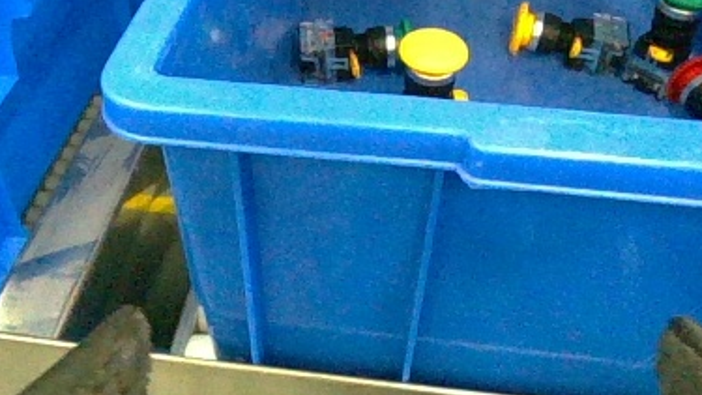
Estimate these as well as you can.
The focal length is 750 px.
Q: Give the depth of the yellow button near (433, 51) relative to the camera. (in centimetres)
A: 43.1 centimetres.
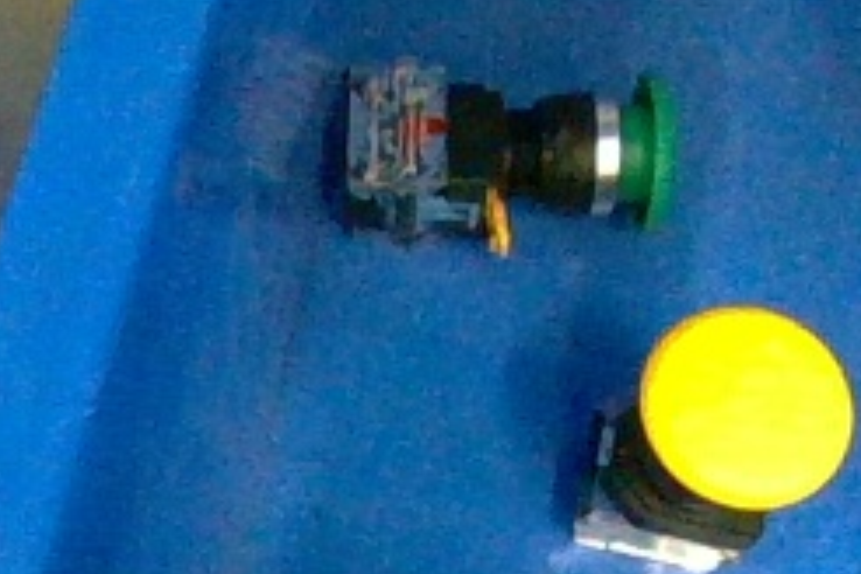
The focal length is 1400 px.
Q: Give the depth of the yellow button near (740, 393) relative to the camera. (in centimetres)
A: 23.2 centimetres.
